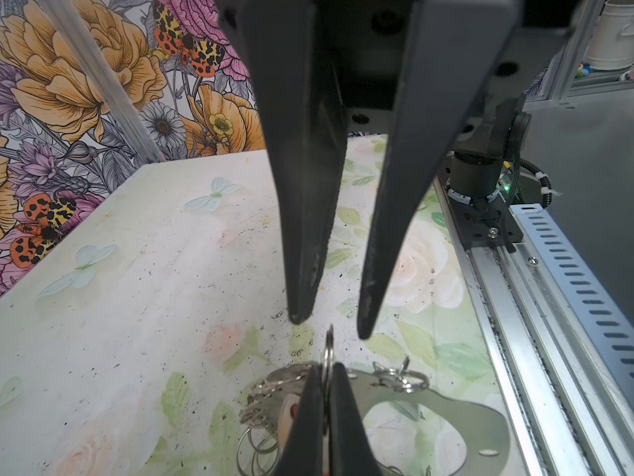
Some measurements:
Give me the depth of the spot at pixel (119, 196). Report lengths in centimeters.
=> 62.7
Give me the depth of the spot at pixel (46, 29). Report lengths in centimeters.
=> 56.3
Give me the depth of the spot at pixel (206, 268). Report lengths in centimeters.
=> 40.7
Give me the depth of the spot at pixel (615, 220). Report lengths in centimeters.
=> 31.6
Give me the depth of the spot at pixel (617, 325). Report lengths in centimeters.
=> 24.1
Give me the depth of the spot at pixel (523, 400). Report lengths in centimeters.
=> 22.5
